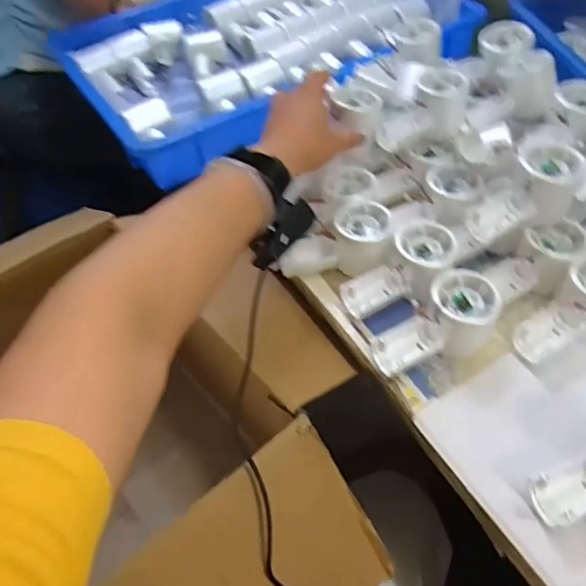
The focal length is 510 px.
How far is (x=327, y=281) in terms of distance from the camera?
524 millimetres

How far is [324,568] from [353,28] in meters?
0.729

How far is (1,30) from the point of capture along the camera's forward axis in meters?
0.797

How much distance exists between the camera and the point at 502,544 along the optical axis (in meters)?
0.372

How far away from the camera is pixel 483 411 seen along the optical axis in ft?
1.413

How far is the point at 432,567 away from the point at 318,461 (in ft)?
0.958

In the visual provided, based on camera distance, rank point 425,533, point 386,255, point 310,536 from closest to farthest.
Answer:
point 310,536, point 386,255, point 425,533

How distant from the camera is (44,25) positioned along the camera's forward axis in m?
0.821

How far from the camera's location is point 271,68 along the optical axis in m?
0.698

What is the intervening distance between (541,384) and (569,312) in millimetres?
73

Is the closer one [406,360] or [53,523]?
[53,523]

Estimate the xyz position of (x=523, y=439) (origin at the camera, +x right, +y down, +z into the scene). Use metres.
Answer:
(0.192, 0.121, 0.421)

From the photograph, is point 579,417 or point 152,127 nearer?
point 579,417

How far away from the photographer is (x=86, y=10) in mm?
819

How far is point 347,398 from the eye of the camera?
78.8 cm

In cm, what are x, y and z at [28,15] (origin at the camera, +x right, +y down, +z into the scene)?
(-42.1, -44.3, 80.6)

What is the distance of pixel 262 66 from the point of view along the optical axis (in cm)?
69.9

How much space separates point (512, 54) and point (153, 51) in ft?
1.691

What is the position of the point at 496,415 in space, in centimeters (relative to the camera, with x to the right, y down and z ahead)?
(17.2, 10.3, 42.9)

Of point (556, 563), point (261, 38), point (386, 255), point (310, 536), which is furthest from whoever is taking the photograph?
point (261, 38)

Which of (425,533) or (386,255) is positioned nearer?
(386,255)

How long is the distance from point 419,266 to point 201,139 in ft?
1.001

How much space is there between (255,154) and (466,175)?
23.9 centimetres
